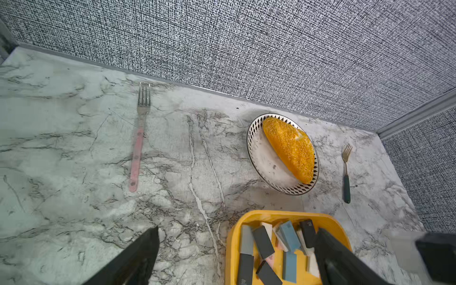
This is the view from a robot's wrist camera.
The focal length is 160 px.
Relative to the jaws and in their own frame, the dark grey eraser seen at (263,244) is 5.3 cm to the right, 18.0 cm down and 11.2 cm forward.
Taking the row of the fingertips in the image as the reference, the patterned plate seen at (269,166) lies above it.
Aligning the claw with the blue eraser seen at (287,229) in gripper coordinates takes 9.9 cm to the right and 17.0 cm down.
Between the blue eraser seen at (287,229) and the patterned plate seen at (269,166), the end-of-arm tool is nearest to the blue eraser.
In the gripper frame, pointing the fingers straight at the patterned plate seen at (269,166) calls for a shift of 8.8 cm to the right and 12.6 cm down.
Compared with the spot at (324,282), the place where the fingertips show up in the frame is higher.
